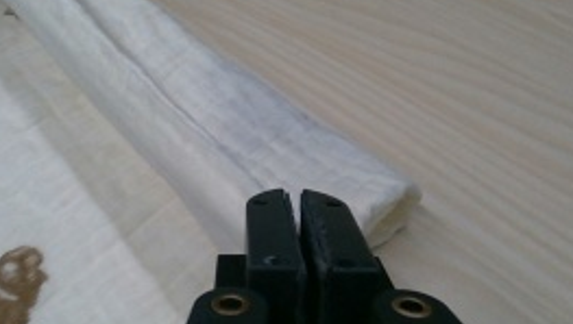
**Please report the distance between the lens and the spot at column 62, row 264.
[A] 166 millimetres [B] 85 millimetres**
[A] 166 millimetres

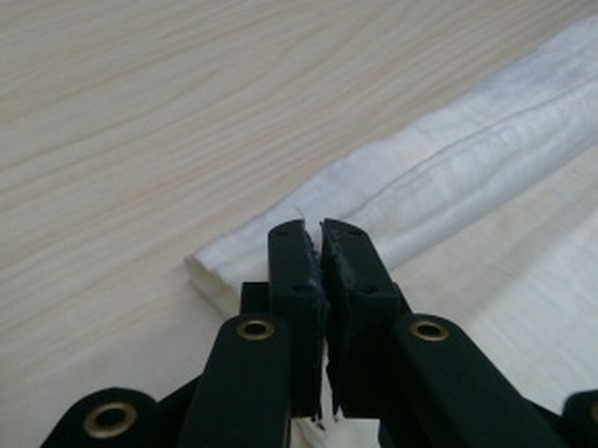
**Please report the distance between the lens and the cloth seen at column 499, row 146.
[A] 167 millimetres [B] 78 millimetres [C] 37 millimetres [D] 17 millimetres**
[A] 167 millimetres

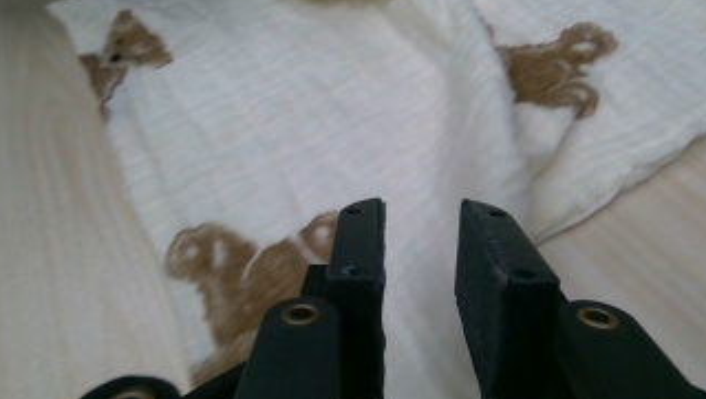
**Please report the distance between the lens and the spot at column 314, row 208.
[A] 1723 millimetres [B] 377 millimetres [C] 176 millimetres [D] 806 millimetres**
[C] 176 millimetres

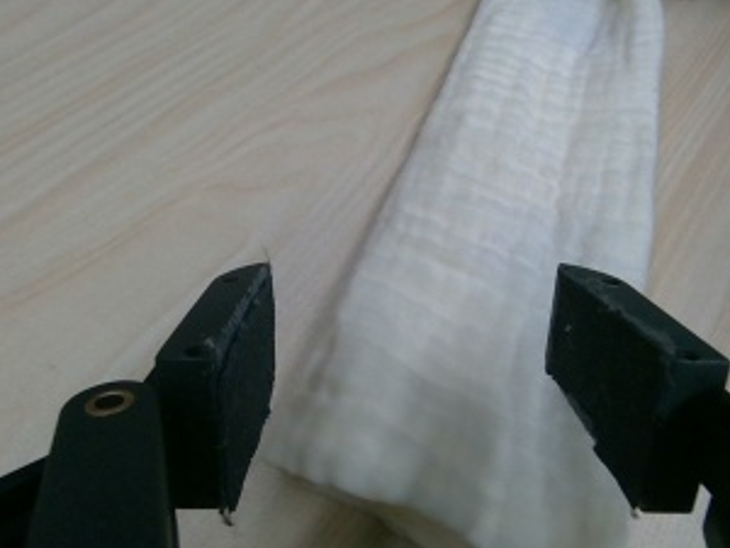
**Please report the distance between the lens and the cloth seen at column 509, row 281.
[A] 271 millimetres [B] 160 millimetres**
[B] 160 millimetres

